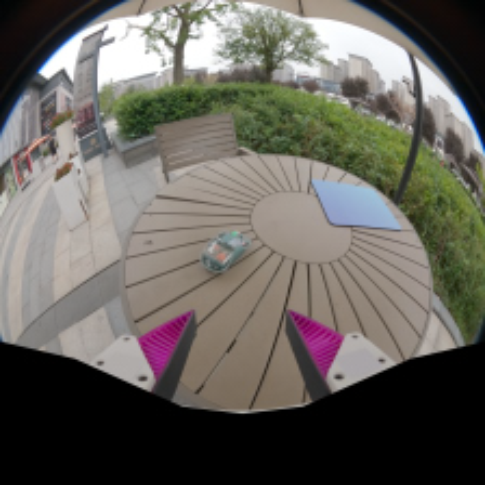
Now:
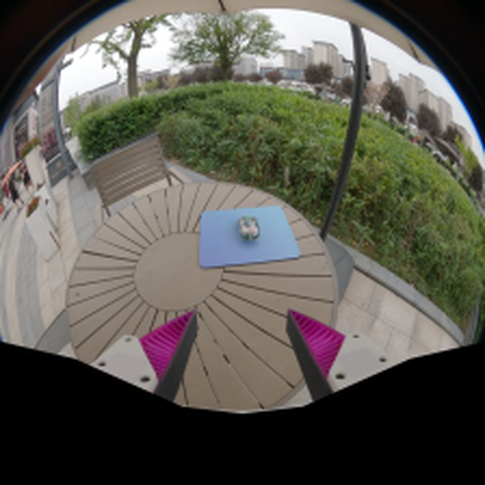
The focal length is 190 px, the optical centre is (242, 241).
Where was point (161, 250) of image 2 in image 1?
[279, 203]
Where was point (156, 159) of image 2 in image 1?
[228, 134]
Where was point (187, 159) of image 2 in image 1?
hidden
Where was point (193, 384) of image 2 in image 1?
hidden
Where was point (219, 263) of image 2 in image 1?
[347, 223]
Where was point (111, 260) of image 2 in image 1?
[211, 207]
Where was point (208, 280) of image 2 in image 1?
[342, 236]
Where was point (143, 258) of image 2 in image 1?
[259, 208]
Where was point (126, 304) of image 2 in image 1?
[246, 253]
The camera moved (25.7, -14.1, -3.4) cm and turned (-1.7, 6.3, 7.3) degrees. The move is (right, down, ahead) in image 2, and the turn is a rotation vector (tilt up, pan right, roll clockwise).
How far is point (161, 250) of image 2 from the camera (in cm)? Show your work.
In image 1: (279, 203)
Lens distortion: too large to triangulate
Estimated depth ≈ 50.1 cm
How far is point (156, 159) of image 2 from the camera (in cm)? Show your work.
In image 1: (228, 134)
Lens distortion: too large to triangulate
Estimated depth ≈ 102.2 cm
